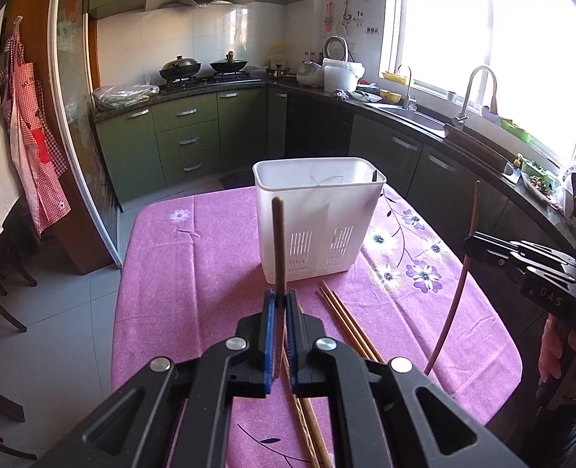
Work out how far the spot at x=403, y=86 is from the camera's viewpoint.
Somewhere near 4.0 ft.
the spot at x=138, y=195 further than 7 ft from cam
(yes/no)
no
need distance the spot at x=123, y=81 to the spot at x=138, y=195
Somewhere around 3.3 ft.
